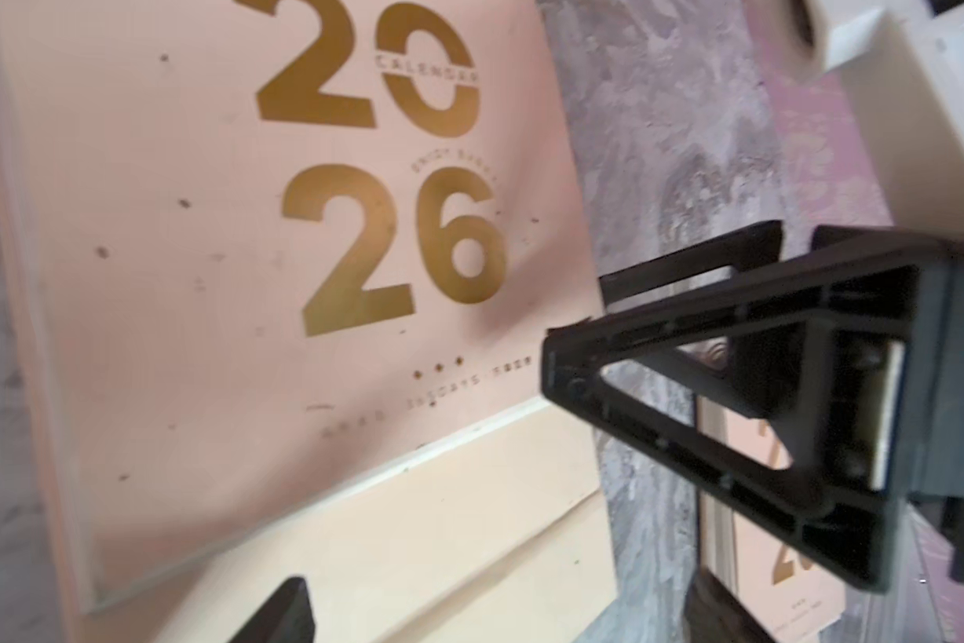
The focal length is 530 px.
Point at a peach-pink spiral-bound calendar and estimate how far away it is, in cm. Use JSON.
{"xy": [295, 236], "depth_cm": 11.4}
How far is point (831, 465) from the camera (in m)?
0.109
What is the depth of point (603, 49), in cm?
24.7
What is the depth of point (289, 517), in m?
0.111
